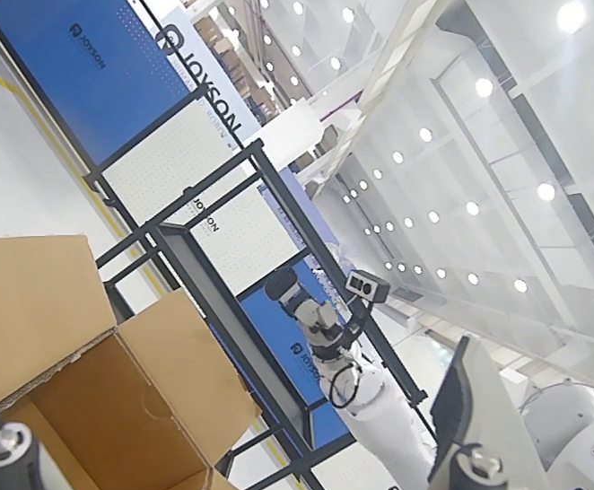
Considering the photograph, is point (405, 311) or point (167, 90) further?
point (405, 311)

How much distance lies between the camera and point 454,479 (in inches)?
3.06

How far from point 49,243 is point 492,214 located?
6.75 m

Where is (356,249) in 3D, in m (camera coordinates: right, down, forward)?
(0.918, 0.075, 6.897)

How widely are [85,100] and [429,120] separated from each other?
4774 mm

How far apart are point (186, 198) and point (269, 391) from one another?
1.825 ft

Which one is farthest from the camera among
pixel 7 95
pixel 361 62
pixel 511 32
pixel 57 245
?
pixel 361 62

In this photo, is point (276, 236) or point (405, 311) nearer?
point (276, 236)

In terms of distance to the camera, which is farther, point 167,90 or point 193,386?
point 167,90

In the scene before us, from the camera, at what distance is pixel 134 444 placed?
0.52 m

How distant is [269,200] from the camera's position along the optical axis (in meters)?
3.23

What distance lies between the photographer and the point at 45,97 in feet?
10.37

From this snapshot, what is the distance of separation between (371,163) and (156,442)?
6687 mm

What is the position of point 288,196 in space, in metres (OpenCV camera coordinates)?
(-0.023, -0.122, 1.134)

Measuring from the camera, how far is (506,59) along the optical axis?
5.33 m

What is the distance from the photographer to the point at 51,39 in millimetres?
3164

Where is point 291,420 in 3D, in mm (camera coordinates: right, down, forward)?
(-12, 480, 1133)

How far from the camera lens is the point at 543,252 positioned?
19.812 feet

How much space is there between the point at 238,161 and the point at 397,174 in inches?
239.27

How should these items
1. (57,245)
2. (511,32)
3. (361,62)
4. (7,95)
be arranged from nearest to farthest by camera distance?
1. (57,245)
2. (7,95)
3. (511,32)
4. (361,62)

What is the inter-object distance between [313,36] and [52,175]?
16.240 ft

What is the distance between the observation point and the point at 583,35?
4617 millimetres

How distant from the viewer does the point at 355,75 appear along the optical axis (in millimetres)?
6235
